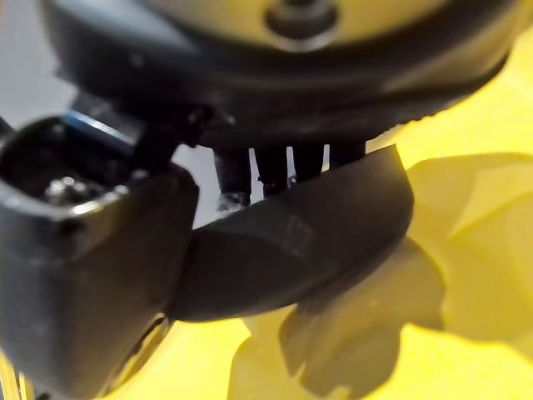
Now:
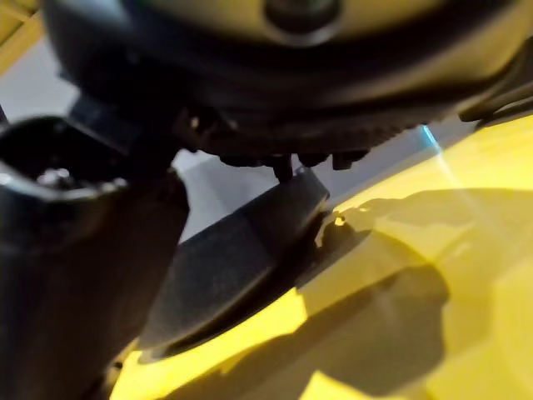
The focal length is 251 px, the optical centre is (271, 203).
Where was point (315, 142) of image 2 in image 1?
on the gripper
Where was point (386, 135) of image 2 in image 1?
on the gripper
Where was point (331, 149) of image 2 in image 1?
on the gripper
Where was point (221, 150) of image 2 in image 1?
on the gripper
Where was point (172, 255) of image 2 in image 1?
on the gripper
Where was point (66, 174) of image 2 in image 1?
moved
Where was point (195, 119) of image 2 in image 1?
on the gripper
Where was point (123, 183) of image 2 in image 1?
on the gripper
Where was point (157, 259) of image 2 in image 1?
on the gripper
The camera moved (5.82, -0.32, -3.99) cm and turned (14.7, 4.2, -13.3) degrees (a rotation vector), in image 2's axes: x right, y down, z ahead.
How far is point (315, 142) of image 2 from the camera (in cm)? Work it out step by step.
Match in image 1: it moves with the camera, so can't triangulate
Estimated depth ≈ 6.5 cm
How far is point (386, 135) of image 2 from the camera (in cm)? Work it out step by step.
Match in image 1: it moves with the camera, so can't triangulate
Estimated depth ≈ 6.7 cm
